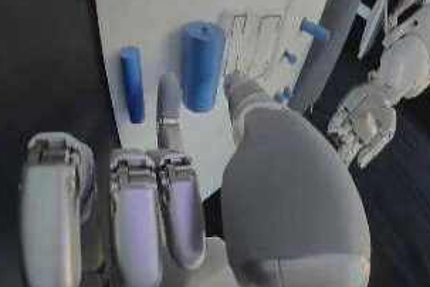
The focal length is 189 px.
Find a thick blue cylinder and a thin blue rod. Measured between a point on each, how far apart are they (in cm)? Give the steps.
Thick blue cylinder: at (202, 66), depth ≈ 14.1 cm
Thin blue rod: at (134, 83), depth ≈ 12.3 cm
Offset in the image plane ≈ 4.8 cm
Depth offset = 14.1 - 12.3 = 1.8 cm
Straight-line distance = √(offset in the image plane² + depth offset²) = √(4.8² + 1.8²) = 5.1 cm
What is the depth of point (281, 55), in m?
0.270
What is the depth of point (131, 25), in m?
0.118
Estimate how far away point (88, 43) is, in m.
0.108
